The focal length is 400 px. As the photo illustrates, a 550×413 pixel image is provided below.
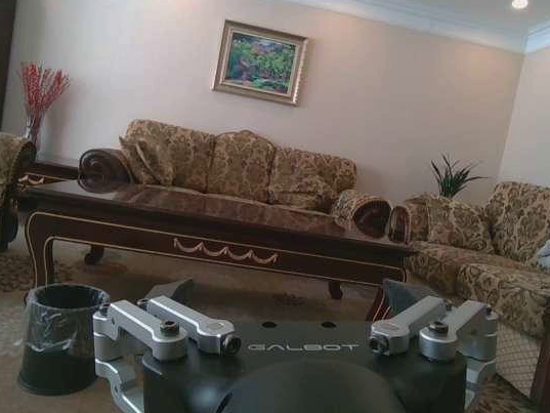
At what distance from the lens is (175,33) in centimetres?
359.0

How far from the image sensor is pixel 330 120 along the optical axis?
3.847m

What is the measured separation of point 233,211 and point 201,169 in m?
1.559

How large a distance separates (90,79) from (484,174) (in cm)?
392.8

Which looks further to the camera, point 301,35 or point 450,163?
point 450,163

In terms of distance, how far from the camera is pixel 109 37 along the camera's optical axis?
352.7 centimetres

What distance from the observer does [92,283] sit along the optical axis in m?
2.092

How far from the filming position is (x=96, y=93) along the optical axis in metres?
3.573

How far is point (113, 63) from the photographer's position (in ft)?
11.673

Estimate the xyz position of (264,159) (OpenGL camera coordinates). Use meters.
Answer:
(-0.092, 0.418, -3.543)

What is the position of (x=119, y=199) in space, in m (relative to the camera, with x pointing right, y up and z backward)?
(-0.661, 0.031, -1.694)

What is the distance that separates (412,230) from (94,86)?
116.68 inches

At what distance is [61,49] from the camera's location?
349.1cm

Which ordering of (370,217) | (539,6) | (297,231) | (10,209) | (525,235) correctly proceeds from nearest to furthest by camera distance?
1. (297,231)
2. (10,209)
3. (525,235)
4. (370,217)
5. (539,6)

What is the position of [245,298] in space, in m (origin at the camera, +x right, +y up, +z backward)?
(-0.168, -0.519, -2.280)

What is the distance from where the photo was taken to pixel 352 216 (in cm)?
300.8

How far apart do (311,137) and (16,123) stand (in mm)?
2691

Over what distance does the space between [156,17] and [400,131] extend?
253.9cm

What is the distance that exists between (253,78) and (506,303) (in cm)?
282.7

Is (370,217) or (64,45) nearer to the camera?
(370,217)

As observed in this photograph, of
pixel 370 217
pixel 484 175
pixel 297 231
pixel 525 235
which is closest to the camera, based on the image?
pixel 297 231

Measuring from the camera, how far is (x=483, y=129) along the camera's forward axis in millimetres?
4037

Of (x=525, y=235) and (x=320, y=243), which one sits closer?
(x=320, y=243)
